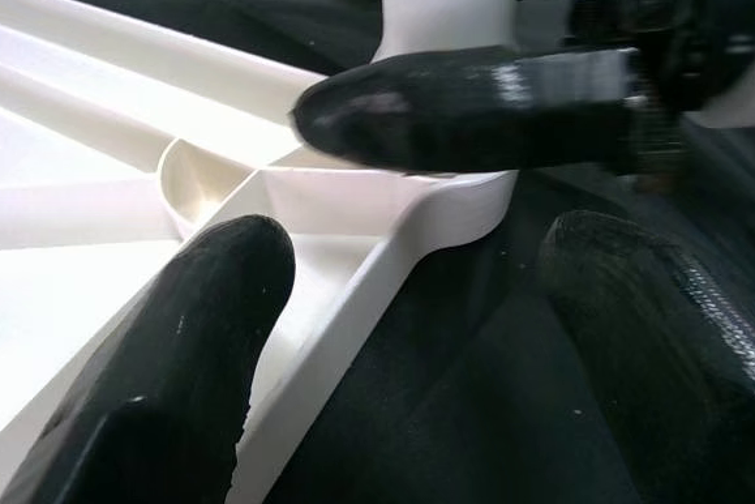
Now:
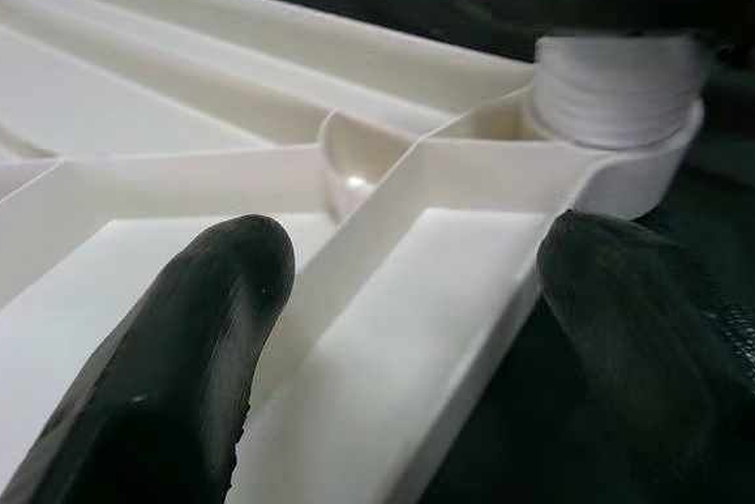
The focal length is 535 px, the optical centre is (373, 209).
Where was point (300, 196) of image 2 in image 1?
[146, 222]
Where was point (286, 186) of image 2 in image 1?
[131, 212]
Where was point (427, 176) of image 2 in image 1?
[268, 201]
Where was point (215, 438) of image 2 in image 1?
on the gripper
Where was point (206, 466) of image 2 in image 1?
on the gripper
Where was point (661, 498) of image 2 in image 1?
on the gripper
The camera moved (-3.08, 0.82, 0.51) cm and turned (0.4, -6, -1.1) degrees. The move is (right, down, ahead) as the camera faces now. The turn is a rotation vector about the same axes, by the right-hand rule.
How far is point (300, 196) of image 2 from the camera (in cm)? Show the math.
In image 1: (146, 222)
Lens distortion: small
With the camera's turn undone = (146, 222) rotated by (-0.4, 6, 1.1) degrees = (209, 222)
Shift in x = 209 - 300 = -91 px
Pixels from centre = 209 - 373 = -164 px
Depth = (focal length × move right - pixels from centre × move ahead) / shift = (535 × (-3.08) - (-164) × 0.51) / (-91) = (-1647.8 - (-83.64)) / (-91) = -1564.16 / (-91) = 17.2 cm
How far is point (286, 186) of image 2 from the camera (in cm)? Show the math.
In image 1: (131, 212)
Lens distortion: small
With the camera's turn undone = (131, 212) rotated by (-0.4, 6, 1.1) degrees = (196, 212)
Shift in x = 196 - 286 = -90 px
Pixels from centre = 196 - 373 = -177 px
Depth = (focal length × move right - pixels from centre × move ahead) / shift = (535 × (-3.08) - (-177) × 0.51) / (-90) = (-1647.8 - (-90.27)) / (-90) = -1557.53 / (-90) = 17.3 cm
